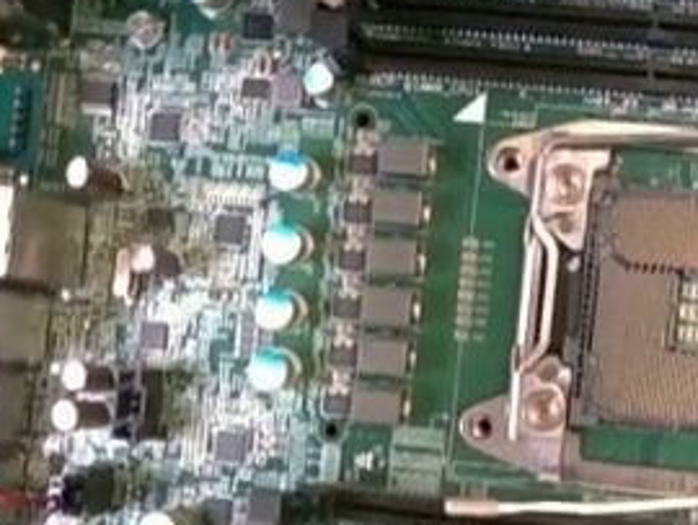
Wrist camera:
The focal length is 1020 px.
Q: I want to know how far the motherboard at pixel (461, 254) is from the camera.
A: About 21.4 cm from the camera.
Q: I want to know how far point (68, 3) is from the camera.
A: About 24.1 cm from the camera.
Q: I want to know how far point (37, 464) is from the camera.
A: About 23.3 cm from the camera.
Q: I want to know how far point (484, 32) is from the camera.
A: About 21.7 cm from the camera.
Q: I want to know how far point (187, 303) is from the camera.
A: About 22.9 cm from the camera.
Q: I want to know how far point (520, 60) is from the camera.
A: About 21.3 cm from the camera.
